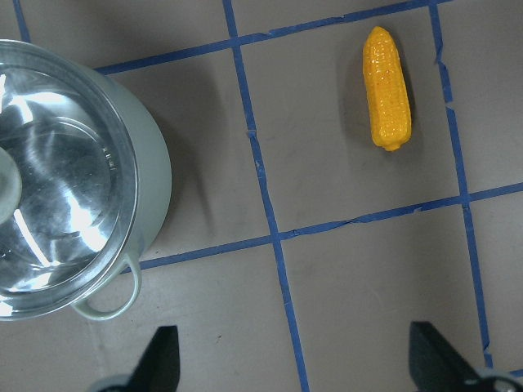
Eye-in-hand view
[INFO] the corn forward distance from tips along the approach axis: 264 mm
[INFO] the pot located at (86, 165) fingertip range: 342 mm
[INFO] the corn in-plane fingertip correction: right: 124 mm; up: 128 mm
